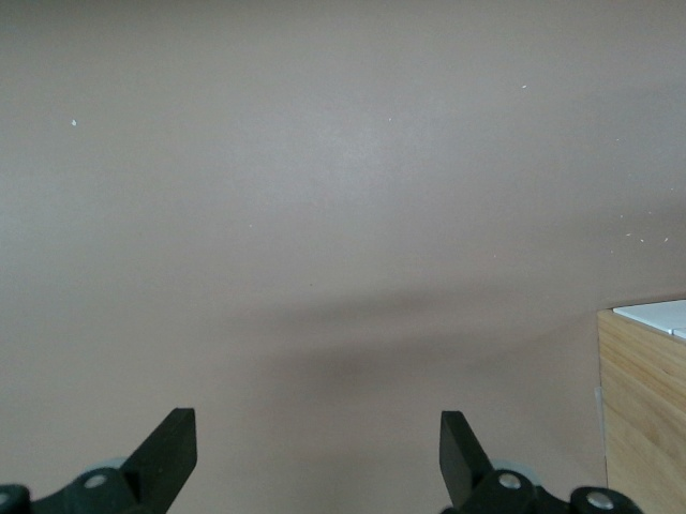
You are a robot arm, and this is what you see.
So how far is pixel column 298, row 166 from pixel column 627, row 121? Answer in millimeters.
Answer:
Around 404 mm, point to point.
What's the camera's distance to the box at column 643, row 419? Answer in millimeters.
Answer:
Its depth is about 471 mm.
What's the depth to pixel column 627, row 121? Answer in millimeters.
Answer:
I'd estimate 499 mm.
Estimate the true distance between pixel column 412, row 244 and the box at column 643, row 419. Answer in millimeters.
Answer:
Straight line: 332 mm.
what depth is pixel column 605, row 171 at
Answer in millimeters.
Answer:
Pixel column 605, row 171 sits about 507 mm away.
